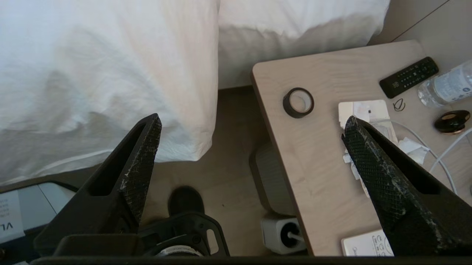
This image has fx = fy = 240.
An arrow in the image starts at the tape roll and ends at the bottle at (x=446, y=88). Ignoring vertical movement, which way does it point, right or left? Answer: Right.
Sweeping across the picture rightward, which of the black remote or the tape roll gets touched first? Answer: The tape roll.
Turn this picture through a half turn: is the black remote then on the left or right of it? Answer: Left.
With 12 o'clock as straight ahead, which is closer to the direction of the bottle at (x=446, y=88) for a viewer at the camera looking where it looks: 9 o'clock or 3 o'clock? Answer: 3 o'clock.
